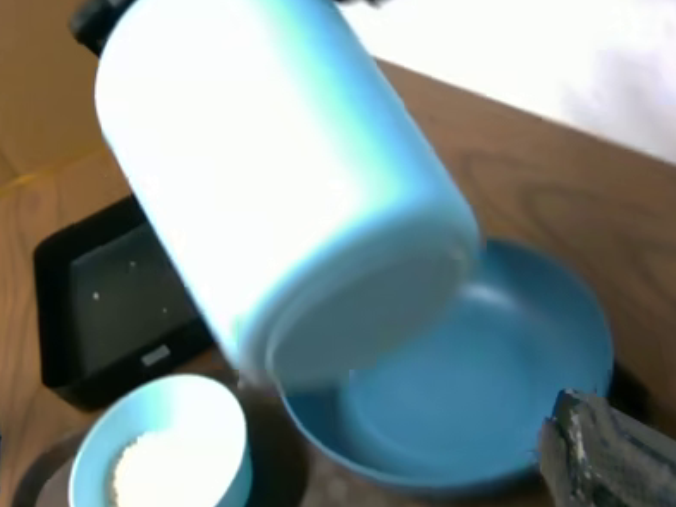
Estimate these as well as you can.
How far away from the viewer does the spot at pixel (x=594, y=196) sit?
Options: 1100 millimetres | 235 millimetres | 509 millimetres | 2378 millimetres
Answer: 509 millimetres
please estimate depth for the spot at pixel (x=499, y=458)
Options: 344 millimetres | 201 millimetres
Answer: 344 millimetres
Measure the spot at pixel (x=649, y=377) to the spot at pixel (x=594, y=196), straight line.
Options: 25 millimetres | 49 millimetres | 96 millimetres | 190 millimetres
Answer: 190 millimetres
